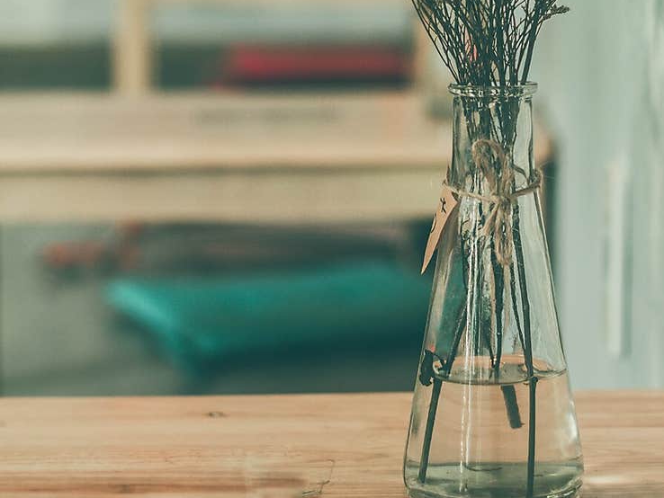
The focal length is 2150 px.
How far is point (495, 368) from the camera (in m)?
1.040
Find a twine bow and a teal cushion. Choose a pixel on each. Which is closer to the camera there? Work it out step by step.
Twine bow: at (498, 194), depth ≈ 104.2 cm
Teal cushion: at (275, 311), depth ≈ 274.7 cm
Compare the depths: 104.2 < 274.7
Closer: twine bow
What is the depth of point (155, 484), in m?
1.086
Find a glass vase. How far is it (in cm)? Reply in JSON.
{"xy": [490, 327], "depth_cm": 104.4}
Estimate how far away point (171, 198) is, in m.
2.130
